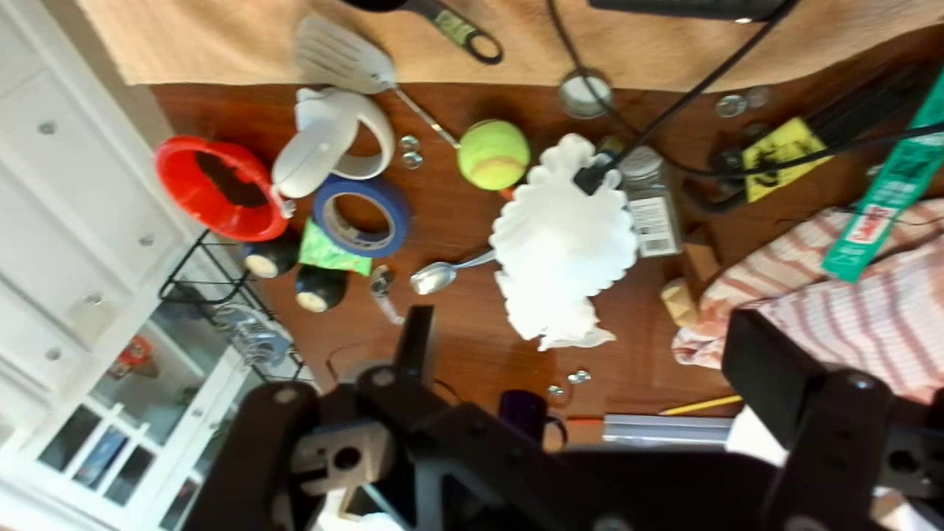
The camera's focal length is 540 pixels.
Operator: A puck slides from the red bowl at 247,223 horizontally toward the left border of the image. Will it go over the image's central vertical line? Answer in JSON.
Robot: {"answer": "no"}
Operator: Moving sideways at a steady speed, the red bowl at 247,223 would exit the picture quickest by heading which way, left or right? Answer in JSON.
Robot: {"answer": "left"}
